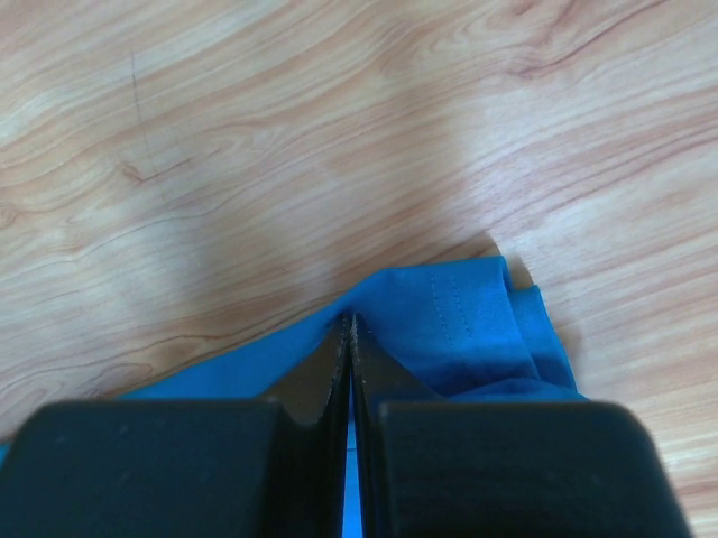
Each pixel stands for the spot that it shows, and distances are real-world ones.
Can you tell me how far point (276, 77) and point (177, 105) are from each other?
0.032 meters

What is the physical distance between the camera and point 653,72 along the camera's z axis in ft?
0.363

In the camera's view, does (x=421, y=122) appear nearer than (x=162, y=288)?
Yes

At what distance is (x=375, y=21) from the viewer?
0.376 feet

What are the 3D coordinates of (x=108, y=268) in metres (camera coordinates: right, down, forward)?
(-0.089, 0.000, 0.156)

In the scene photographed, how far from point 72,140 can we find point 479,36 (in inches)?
5.04

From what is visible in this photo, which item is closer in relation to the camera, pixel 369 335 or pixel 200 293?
pixel 369 335

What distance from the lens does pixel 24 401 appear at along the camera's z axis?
0.187 meters

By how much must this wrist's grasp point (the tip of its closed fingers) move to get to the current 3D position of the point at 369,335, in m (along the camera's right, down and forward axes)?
(0.005, -0.001, -0.028)

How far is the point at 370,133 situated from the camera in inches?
4.96

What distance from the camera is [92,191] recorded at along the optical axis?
14.5 centimetres

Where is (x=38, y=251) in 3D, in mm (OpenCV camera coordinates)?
(-115, -6, 157)

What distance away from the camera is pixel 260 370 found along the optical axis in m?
0.161

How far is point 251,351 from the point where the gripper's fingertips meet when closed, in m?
0.039

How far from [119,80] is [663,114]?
0.155 meters

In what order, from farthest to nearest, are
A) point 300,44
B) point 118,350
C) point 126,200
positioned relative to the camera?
point 118,350 → point 126,200 → point 300,44

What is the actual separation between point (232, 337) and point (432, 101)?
0.106 m

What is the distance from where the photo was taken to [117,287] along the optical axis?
158 millimetres

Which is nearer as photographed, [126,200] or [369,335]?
[369,335]

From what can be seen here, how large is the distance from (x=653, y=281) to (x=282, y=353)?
123mm

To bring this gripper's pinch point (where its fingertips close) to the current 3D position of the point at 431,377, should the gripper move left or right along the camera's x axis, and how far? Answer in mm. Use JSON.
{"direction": "right", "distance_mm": 27}

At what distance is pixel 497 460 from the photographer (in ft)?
0.102

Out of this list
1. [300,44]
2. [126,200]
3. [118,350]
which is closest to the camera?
[300,44]

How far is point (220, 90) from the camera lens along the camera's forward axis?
0.127 metres

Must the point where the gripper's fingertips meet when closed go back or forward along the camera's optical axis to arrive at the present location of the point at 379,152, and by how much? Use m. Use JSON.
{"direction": "back", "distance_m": 0.021}

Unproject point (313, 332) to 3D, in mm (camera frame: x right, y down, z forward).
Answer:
(-14, 23, 152)

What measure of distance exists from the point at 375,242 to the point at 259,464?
111 millimetres
